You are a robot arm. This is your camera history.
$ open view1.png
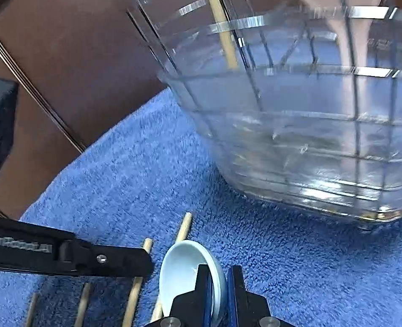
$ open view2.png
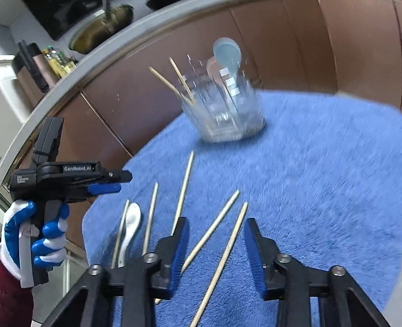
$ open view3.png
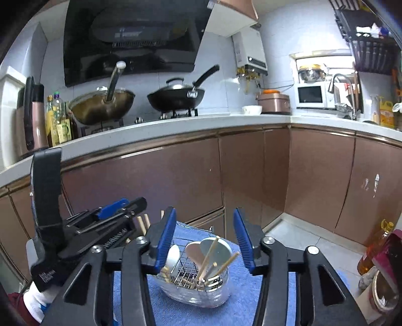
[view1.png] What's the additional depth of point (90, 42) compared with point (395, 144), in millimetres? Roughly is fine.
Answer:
About 240 mm
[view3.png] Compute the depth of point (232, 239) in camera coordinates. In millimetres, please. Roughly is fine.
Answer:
About 758 mm
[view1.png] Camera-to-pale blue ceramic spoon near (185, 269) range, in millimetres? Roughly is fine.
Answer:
About 125 mm
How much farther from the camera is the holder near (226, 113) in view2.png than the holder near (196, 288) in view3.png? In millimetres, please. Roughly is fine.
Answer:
114 mm
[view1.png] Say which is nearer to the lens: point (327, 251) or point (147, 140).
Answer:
Point (327, 251)
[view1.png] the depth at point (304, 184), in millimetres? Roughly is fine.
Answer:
About 127 mm
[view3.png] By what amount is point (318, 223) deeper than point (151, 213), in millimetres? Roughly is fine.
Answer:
About 324 mm
